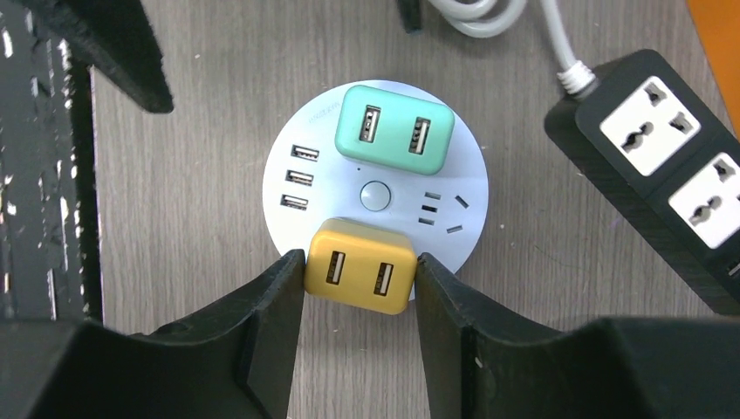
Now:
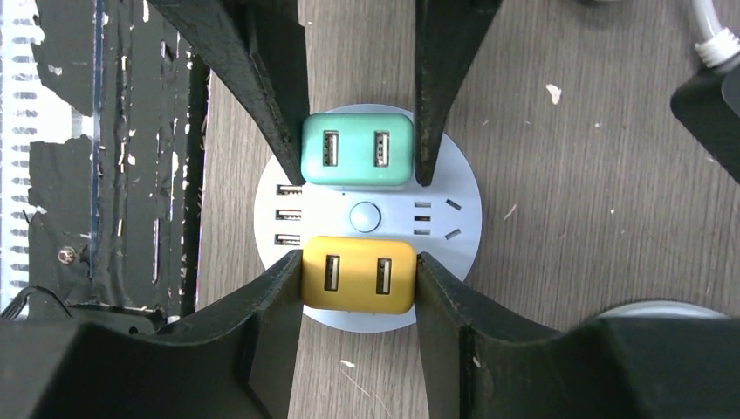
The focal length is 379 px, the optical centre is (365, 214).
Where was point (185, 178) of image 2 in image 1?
[78, 224]
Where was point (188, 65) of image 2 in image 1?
[67, 103]
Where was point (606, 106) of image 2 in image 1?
[489, 129]
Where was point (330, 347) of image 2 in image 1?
hidden
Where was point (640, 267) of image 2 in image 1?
[529, 274]
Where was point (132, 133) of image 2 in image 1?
[8, 180]
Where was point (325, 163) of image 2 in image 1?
moved
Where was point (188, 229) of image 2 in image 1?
[87, 276]
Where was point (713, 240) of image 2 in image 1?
[586, 245]
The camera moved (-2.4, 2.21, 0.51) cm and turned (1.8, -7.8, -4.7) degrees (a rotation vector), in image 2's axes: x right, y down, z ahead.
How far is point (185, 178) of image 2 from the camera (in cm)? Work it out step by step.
In image 1: (78, 224)
Lens distortion: small
Without the rotation = (78, 224) rotated by (-1.8, 7.8, 4.7) degrees = (152, 215)
Shift in y = 215 - 178 = 37 px
Pixels from centre = 215 - 214 = 1 px
Depth = (focal length * move down - pixels from centre * move ahead) / shift = (379 * 2.21 - 1 * 0.51) / 37 = (837.59 - 0.51) / 37 = 837.08 / 37 = 22.6 cm
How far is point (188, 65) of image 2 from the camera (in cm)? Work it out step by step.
In image 1: (67, 103)
Lens distortion: small
Without the rotation = (67, 103) rotated by (-1.8, 7.8, 4.7) degrees = (153, 105)
Shift in y = 105 - 65 = 40 px
Pixels from centre = 105 - 214 = -109 px
Depth = (focal length * move down - pixels from centre * move ahead) / shift = (379 * 2.21 - (-109) * 0.51) / 40 = (837.59 - (-55.59)) / 40 = 893.18 / 40 = 22.3 cm
